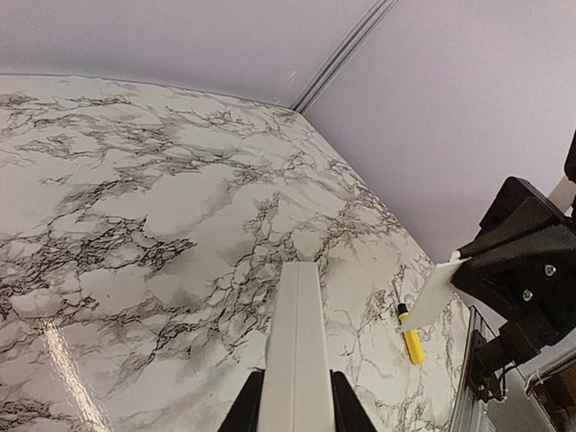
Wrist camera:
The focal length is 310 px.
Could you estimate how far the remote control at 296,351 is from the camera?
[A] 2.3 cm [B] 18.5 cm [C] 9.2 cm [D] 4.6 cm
[C] 9.2 cm

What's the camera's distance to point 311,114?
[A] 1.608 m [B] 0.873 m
[B] 0.873 m

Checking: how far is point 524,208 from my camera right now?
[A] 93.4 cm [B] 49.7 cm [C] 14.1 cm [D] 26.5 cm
[C] 14.1 cm

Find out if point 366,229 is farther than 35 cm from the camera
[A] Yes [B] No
[A] Yes

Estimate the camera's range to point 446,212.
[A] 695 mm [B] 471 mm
[A] 695 mm

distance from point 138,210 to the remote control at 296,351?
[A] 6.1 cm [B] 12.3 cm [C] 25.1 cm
[C] 25.1 cm

